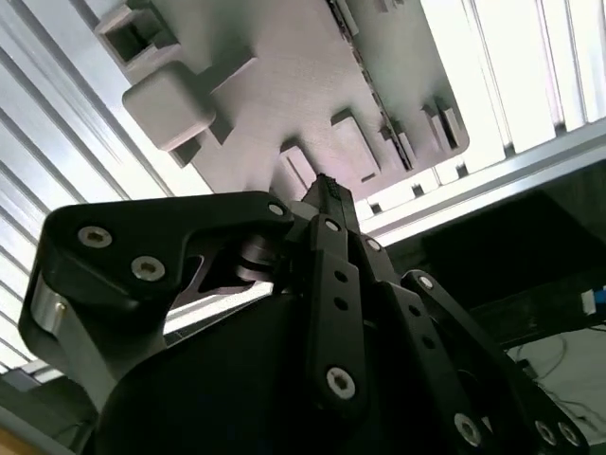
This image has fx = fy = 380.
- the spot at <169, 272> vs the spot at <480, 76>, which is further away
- the spot at <480, 76>
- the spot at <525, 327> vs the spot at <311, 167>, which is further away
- the spot at <525, 327>
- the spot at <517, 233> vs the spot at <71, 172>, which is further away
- the spot at <517, 233>
